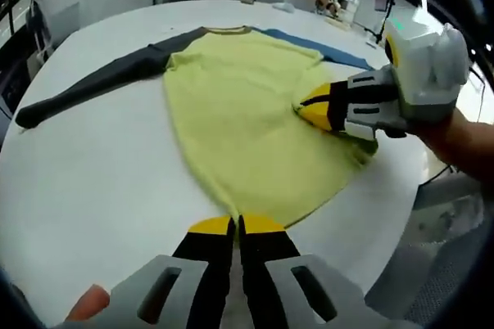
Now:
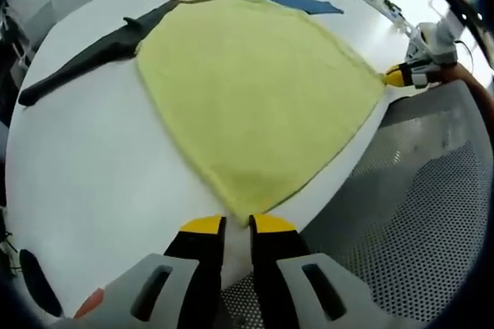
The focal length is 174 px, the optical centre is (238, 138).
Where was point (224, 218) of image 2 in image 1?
on the gripper
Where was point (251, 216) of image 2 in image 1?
on the gripper
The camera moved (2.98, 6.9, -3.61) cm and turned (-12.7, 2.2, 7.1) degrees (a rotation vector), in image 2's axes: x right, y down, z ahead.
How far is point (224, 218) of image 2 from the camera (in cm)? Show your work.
Same point in image 1: it moves with the camera, so can't triangulate
Estimated depth ≈ 10.3 cm
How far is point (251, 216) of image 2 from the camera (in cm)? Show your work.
Same point in image 1: it moves with the camera, so can't triangulate
Estimated depth ≈ 10.3 cm
